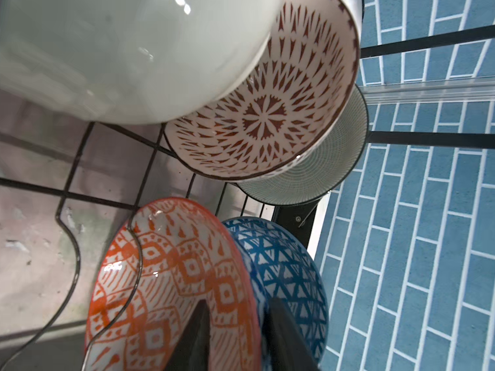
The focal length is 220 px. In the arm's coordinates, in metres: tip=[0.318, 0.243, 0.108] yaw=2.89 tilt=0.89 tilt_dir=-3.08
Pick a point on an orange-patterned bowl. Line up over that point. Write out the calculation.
Orange-patterned bowl: at (161, 277)
Going straight down, the gripper lands at: (161, 256)
Error right in the image ~ -0.001 m
Error up in the image ~ -0.014 m
Image right, in the arm's axes = (cos(yaw), sin(yaw)) = (cos(2.89), sin(2.89)) = (-0.969, 0.249)
Image up, in the arm's axes = (-sin(yaw), cos(yaw)) = (-0.249, -0.969)
Move = error right * image right + error up * image up = -0.001 * (-0.969, 0.249) + (-0.014) * (-0.249, -0.969) = (0.004, 0.013) m
Goal = tip + move = (0.318, 0.243) + (0.004, 0.013) = (0.322, 0.256) m
Distance to move = sqrt(0.004**2 + 0.013**2) = 0.014 m
Lined up to begin with (within 0.02 m)? 0.014 < 0.02, so yes
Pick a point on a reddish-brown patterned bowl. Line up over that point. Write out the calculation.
Reddish-brown patterned bowl: at (267, 115)
Going straight down, the gripper lands at: (161, 256)
Error right in the image ~ 0.080 m
Error up in the image ~ 0.079 m
Image right, in the arm's axes = (cos(yaw), sin(yaw)) = (cos(2.89), sin(2.89)) = (-0.969, 0.249)
Image up, in the arm's axes = (-sin(yaw), cos(yaw)) = (-0.249, -0.969)
Move = error right * image right + error up * image up = 0.080 * (-0.969, 0.249) + 0.079 * (-0.249, -0.969) = (-0.097, -0.057) m
Goal = tip + move = (0.318, 0.243) + (-0.097, -0.057) = (0.221, 0.186) m
Distance to move = sqrt((-0.097)**2 + (-0.057)**2) = 0.113 m
Lined up to begin with (within 0.02 m)? 0.113 >= 0.02, so no
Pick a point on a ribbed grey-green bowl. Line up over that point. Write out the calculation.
Ribbed grey-green bowl: at (318, 169)
Going straight down, the gripper lands at: (161, 256)
Error right in the image ~ 0.110 m
Error up in the image ~ 0.042 m
Image right, in the arm's axes = (cos(yaw), sin(yaw)) = (cos(2.89), sin(2.89)) = (-0.969, 0.249)
Image up, in the arm's axes = (-sin(yaw), cos(yaw)) = (-0.249, -0.969)
Move = error right * image right + error up * image up = 0.110 * (-0.969, 0.249) + 0.042 * (-0.249, -0.969) = (-0.117, -0.013) m
Goal = tip + move = (0.318, 0.243) + (-0.117, -0.013) = (0.201, 0.230) m
Distance to move = sqrt((-0.117)**2 + (-0.013)**2) = 0.118 m
Lined up to begin with (within 0.02 m)? 0.118 >= 0.02, so no
